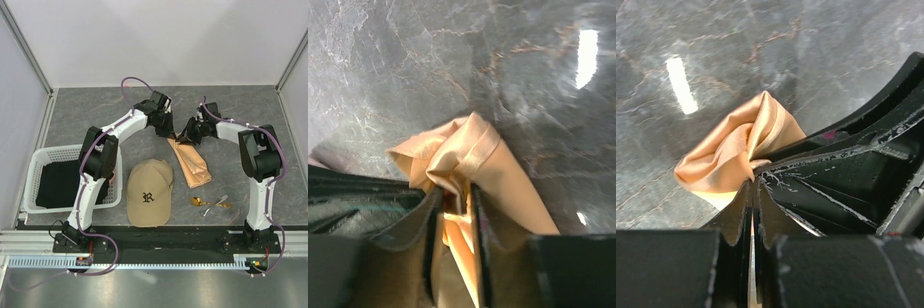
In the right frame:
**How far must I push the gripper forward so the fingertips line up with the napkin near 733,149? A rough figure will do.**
1 centimetre

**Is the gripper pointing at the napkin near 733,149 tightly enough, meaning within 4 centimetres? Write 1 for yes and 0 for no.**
1

